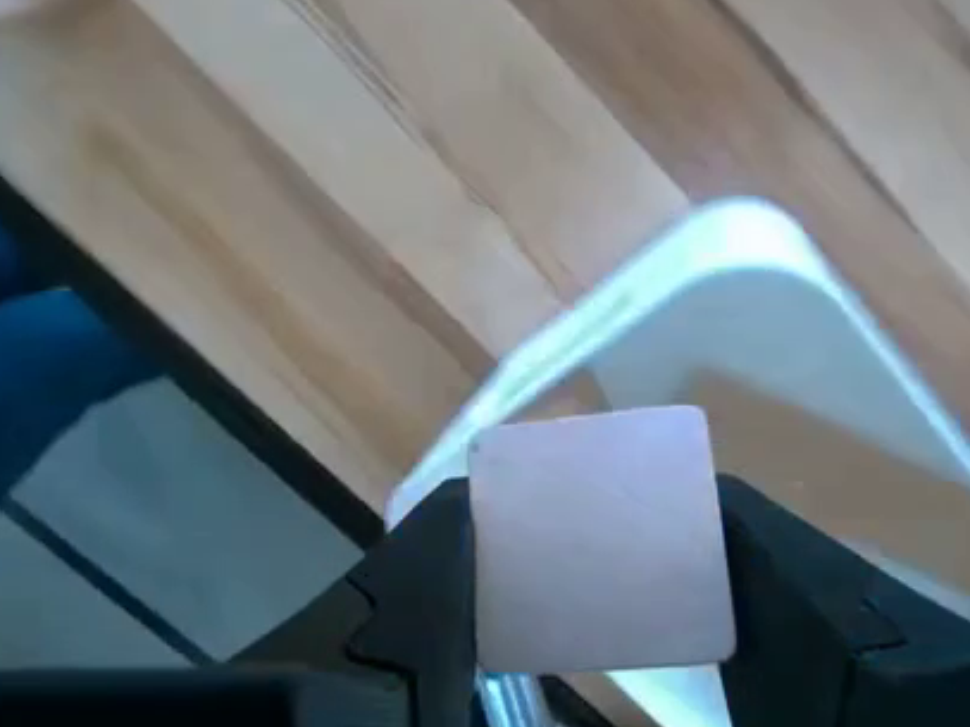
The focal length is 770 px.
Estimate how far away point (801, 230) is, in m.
0.23
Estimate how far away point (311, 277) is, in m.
0.28
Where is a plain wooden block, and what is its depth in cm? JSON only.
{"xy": [597, 508], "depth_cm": 9.2}
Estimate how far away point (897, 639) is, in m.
0.06
